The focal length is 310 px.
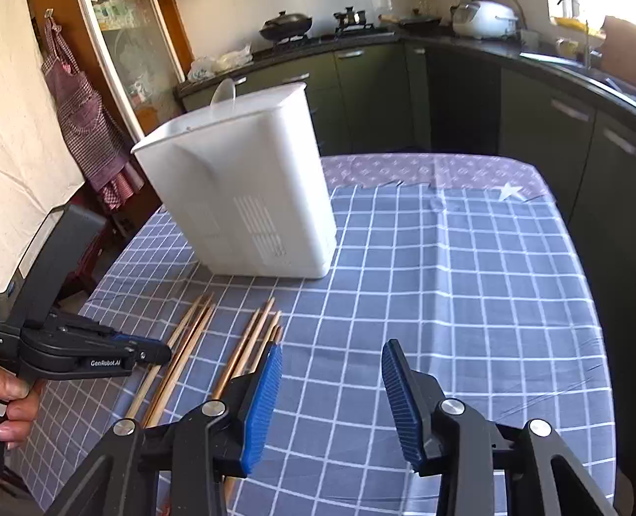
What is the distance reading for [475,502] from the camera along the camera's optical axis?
42 millimetres

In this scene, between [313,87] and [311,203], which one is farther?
[313,87]

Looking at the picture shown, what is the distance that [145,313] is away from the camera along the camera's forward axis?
0.301 m

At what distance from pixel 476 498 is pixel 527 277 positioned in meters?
0.233

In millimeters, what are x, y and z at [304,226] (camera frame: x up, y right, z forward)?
(24, -10, 229)

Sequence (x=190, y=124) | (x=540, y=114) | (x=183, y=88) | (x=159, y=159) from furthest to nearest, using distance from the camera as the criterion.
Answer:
(x=183, y=88) → (x=540, y=114) → (x=190, y=124) → (x=159, y=159)

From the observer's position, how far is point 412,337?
0.695 feet

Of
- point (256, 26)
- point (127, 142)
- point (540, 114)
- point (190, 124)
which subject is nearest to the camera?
point (190, 124)

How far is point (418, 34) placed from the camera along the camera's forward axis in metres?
1.244

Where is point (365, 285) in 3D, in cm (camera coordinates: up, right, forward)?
(-2.3, 4.1, 25.8)

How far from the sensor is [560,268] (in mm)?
215

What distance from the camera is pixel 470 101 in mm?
970

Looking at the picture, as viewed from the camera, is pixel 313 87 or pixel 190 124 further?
pixel 313 87

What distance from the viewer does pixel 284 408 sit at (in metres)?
0.195

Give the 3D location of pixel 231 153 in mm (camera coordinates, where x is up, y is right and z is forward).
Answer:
(70, -58, 190)

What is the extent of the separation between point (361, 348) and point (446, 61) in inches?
51.13

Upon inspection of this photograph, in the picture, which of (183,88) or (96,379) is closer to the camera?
(96,379)

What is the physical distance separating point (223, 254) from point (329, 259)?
100mm

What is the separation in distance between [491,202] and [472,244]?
0.078 meters

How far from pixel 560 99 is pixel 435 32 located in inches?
46.01

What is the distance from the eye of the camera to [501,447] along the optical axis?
0.061 meters

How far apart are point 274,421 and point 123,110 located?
50.14 inches

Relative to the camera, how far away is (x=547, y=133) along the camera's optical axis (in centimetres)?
60.5
